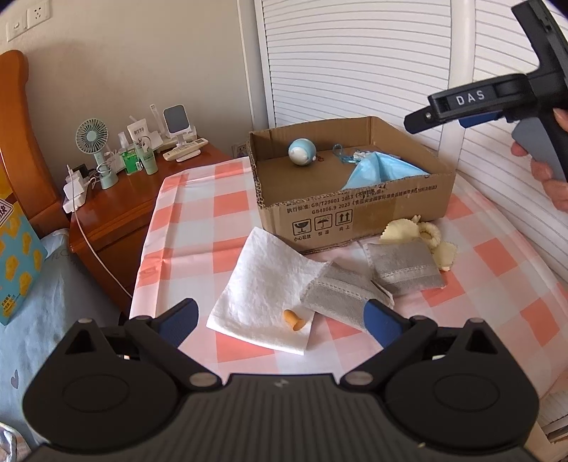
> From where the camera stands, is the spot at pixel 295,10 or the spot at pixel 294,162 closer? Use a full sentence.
Weighing the spot at pixel 295,10 against the spot at pixel 294,162 for camera distance, the nearer is the spot at pixel 294,162.
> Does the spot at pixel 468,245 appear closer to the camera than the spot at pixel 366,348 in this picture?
no
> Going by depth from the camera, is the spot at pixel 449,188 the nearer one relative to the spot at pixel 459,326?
no
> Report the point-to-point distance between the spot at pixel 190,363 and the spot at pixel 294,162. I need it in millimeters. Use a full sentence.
A straight line from the spot at pixel 190,363 to the spot at pixel 294,162 would be 403 mm long.
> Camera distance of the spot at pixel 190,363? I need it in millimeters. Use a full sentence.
As far as I can tell, the spot at pixel 190,363 is 64 mm from the camera.
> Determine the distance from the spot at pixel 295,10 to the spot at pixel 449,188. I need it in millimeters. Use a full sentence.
Between the spot at pixel 295,10 and the spot at pixel 449,188, the distance is 736 mm.
